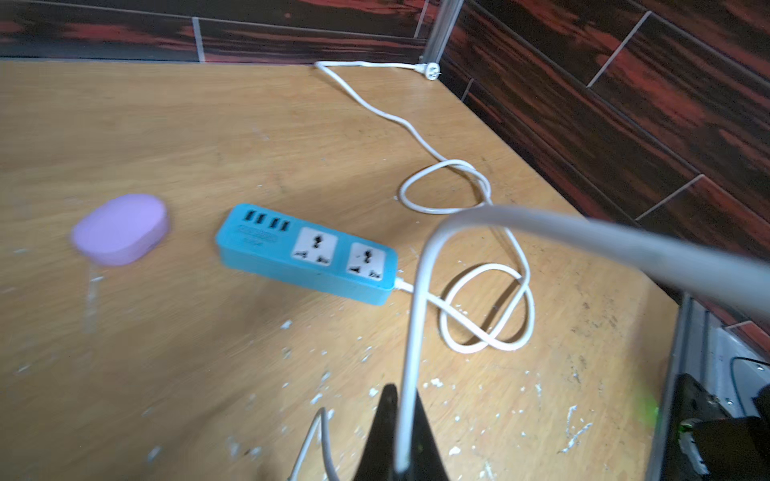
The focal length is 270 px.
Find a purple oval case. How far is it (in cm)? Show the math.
Location: (121, 229)
Endpoints: (105, 203), (141, 257)
Apparent span = √((141 − 105)² + (257 − 203)²) = 65 px
Physical span ≈ 4.8 cm
Depth = focal length × physical span ÷ apparent span = 270 × 4.8 ÷ 65 = 19.9 cm
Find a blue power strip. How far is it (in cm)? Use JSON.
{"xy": [305, 251], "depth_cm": 24.3}
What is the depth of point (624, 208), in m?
0.524
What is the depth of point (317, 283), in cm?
25.0
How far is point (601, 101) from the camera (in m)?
0.500
